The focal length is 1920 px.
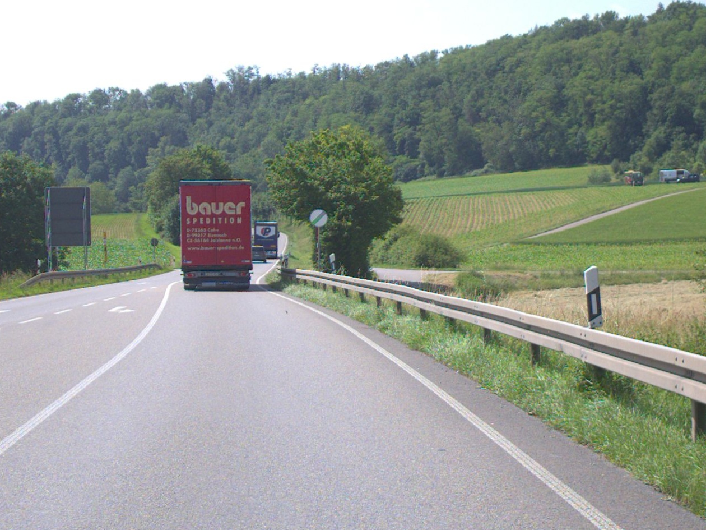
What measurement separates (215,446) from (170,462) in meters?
1.10

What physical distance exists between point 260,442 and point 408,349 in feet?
43.7

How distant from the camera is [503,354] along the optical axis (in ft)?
76.0

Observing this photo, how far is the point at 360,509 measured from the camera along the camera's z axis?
1116 centimetres

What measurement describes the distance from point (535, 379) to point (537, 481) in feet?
22.2

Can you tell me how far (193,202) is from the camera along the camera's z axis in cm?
6782

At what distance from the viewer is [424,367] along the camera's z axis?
24.1 m

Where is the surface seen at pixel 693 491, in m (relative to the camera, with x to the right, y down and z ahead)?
(2.04, 1.35, 11.55)

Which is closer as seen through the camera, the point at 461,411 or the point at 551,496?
the point at 551,496

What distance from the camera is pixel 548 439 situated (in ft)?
50.4

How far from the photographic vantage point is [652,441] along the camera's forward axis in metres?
13.5

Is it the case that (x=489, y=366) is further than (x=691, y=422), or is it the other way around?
(x=489, y=366)

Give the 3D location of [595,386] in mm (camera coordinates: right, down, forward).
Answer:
(2182, 1087, 17330)

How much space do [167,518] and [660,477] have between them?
3.39 metres

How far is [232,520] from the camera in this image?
10617 mm

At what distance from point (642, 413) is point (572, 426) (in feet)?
2.11

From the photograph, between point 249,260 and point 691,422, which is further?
point 249,260

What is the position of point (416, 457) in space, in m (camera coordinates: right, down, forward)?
(0.46, 1.40, 14.05)

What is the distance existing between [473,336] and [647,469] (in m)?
14.0

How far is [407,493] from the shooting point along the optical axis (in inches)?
467

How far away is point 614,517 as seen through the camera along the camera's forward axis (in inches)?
429

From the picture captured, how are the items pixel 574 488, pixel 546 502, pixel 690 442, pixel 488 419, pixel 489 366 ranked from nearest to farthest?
pixel 546 502 → pixel 574 488 → pixel 690 442 → pixel 488 419 → pixel 489 366

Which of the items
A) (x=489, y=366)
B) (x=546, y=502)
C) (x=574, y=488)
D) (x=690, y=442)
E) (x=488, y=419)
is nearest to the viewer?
(x=546, y=502)
